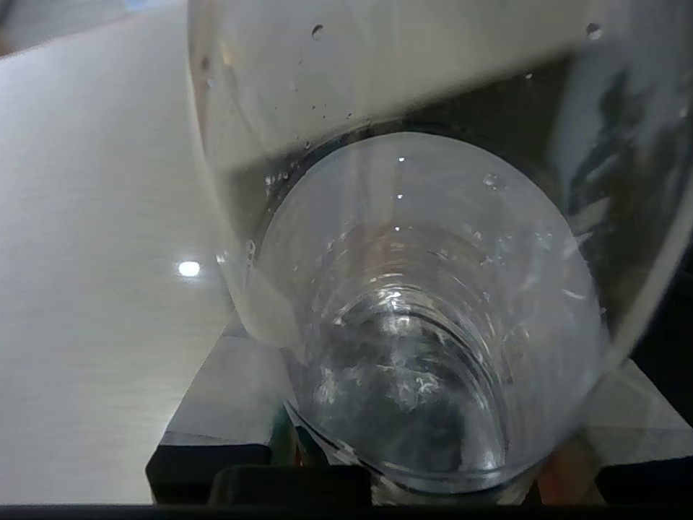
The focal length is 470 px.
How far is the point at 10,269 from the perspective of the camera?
37.2 cm

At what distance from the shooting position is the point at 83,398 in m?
0.288

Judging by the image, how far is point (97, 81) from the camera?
51.5 centimetres

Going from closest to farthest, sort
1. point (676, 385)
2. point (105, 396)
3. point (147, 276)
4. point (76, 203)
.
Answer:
point (676, 385) < point (105, 396) < point (147, 276) < point (76, 203)

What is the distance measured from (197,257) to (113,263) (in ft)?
0.224

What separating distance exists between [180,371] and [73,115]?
0.347 meters

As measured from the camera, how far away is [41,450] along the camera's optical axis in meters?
0.273

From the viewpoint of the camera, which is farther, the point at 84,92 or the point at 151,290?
the point at 84,92

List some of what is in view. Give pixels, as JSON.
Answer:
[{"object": "bottle", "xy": [428, 289]}]

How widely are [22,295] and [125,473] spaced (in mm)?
180

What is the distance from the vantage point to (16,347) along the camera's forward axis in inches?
12.74

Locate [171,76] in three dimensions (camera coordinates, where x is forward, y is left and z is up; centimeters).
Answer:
(48.6, 18.0, 18.9)

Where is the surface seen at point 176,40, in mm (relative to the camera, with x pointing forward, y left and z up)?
(519, 186, 241)

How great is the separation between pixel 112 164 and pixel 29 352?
18.2 cm

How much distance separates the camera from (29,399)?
0.295 m

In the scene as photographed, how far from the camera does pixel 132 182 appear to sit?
0.402 metres

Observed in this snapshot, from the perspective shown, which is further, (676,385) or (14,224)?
(14,224)

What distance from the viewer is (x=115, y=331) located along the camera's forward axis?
31.2 centimetres
